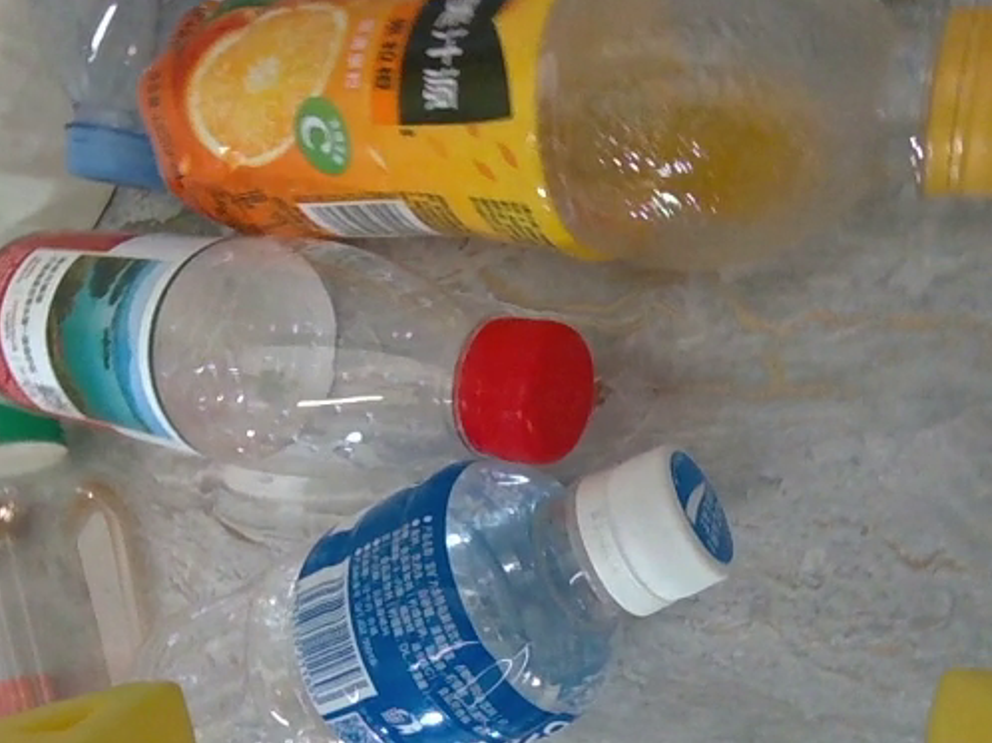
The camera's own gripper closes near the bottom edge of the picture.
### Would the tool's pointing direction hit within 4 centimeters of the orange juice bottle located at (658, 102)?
No

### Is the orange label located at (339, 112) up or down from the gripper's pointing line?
Shift up.

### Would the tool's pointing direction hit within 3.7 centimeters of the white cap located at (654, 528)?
Yes

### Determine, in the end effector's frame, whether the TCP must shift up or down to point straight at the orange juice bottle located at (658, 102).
Move the gripper up.

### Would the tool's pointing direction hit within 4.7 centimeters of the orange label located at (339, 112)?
No

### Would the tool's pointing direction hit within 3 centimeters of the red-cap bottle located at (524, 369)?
Yes

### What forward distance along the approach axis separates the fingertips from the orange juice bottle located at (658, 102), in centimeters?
Estimated 8.1 centimeters.

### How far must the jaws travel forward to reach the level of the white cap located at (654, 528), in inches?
Around 2.1 inches to go.

